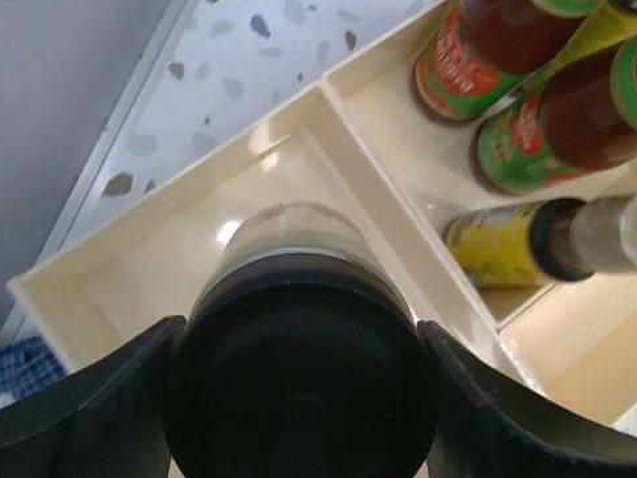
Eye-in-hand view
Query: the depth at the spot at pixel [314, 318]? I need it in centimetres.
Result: Around 11.2 centimetres.
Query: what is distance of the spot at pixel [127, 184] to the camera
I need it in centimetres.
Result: Around 30.3 centimetres.
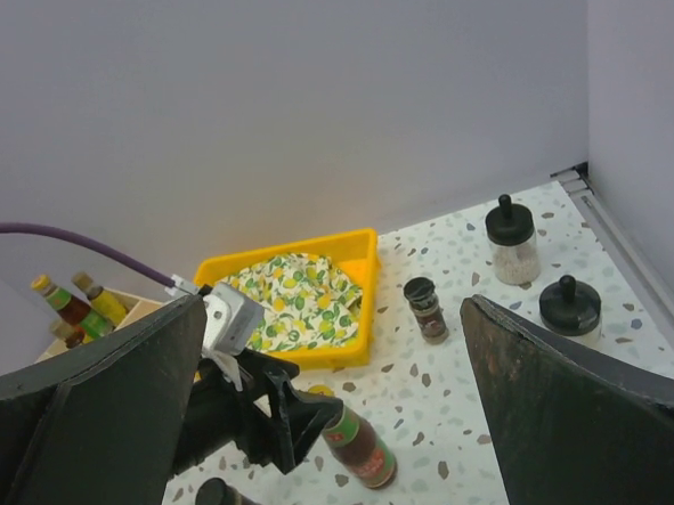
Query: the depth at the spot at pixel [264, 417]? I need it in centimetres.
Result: Around 35.8 centimetres.
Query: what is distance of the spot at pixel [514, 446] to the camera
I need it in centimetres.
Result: Around 10.6 centimetres.
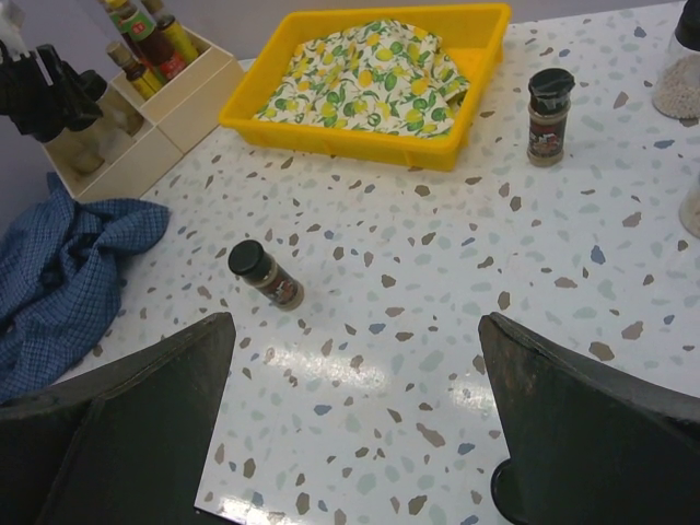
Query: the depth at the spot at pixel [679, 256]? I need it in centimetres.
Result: Around 40.5 centimetres.
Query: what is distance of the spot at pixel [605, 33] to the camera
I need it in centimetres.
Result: Around 55.8 centimetres.
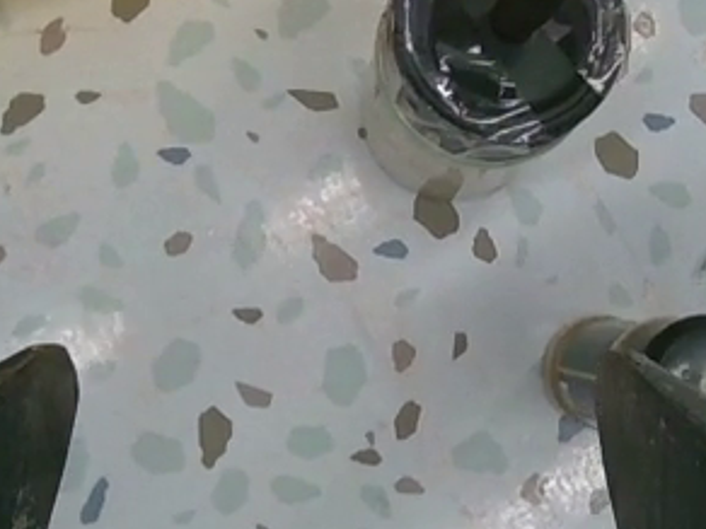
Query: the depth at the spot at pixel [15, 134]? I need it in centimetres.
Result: Around 33.8 centimetres.
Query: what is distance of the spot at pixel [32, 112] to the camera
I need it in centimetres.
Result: Around 33.8 centimetres.
